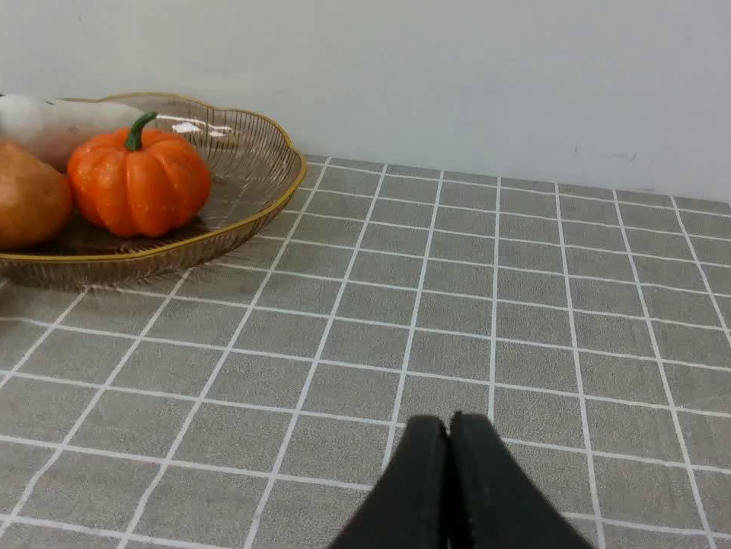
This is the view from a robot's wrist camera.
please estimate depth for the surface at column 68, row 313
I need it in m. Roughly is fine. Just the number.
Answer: 0.40
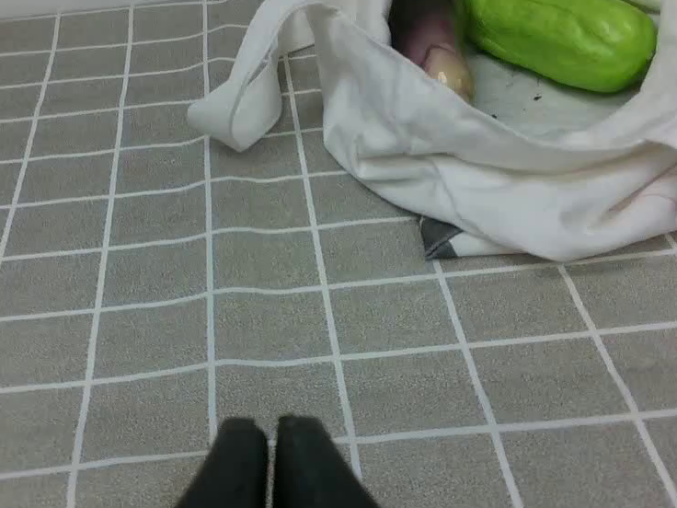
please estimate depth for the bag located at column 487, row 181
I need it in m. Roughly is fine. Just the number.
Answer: 0.34
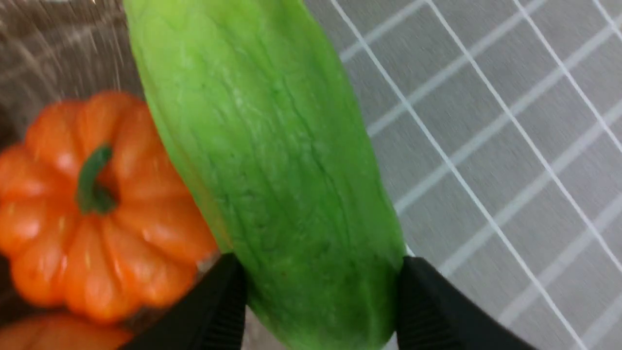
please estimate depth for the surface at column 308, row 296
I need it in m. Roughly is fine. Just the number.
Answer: 0.11
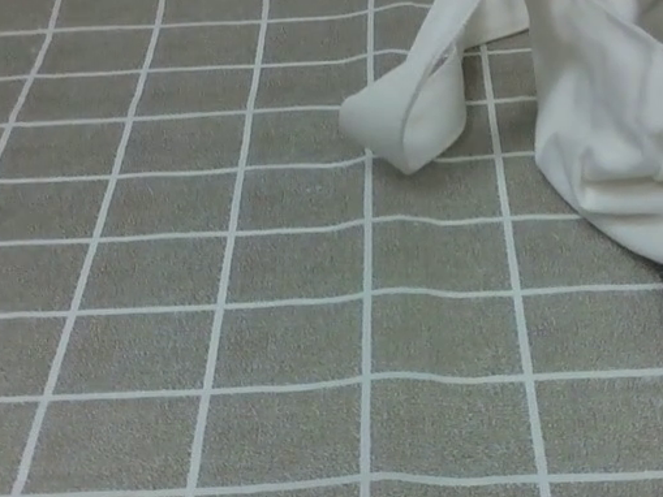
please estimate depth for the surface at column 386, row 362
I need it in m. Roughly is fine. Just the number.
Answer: 0.35
